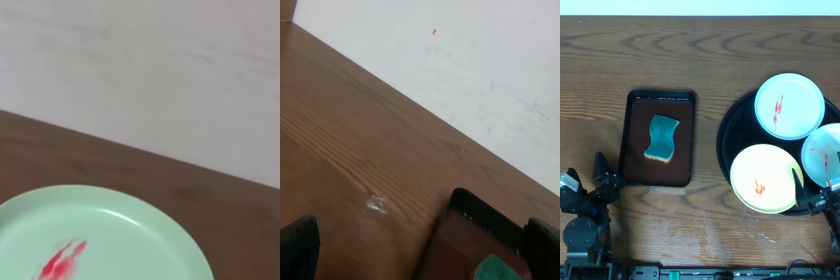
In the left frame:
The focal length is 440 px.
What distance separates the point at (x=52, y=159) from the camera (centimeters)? 54.1 centimeters from the camera.
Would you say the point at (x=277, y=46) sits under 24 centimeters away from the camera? no
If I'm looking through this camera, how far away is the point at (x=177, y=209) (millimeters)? Close to 511 millimeters.
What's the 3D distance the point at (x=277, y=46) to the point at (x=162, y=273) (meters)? Roughly 0.340 meters in a straight line.
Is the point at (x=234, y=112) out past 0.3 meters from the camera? yes
